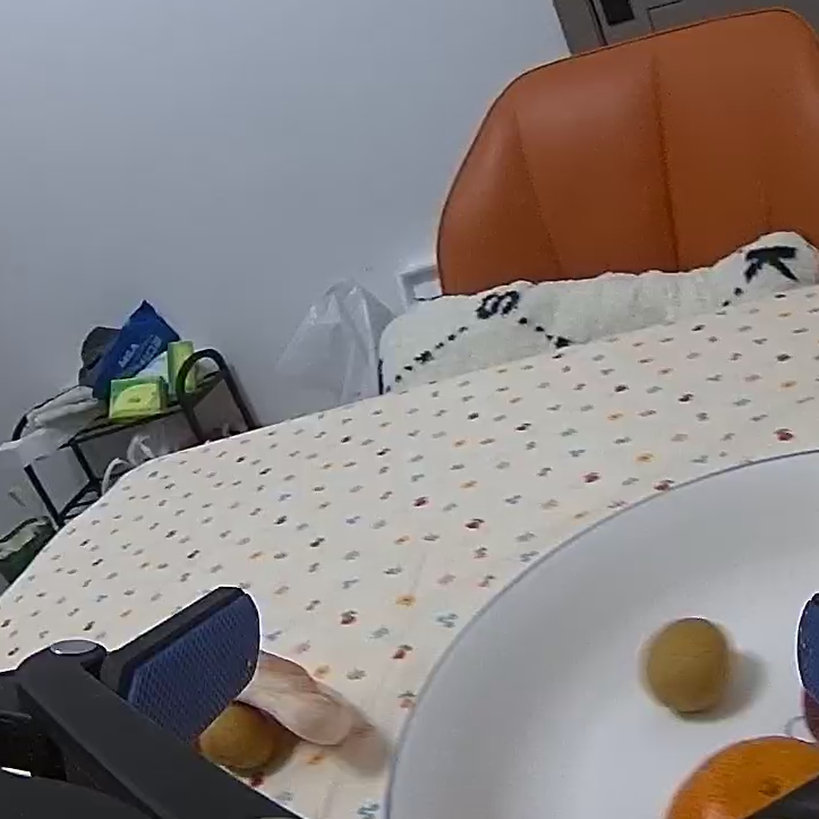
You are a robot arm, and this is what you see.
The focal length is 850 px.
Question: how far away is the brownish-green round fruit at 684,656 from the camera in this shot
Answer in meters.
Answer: 0.223 meters.

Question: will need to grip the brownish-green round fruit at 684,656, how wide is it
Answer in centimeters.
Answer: 2.4 centimeters.

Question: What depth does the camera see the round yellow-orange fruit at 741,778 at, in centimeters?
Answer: 16.2 centimeters.

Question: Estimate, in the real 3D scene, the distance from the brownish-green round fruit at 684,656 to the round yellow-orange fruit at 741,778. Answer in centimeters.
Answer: 6.2 centimeters.

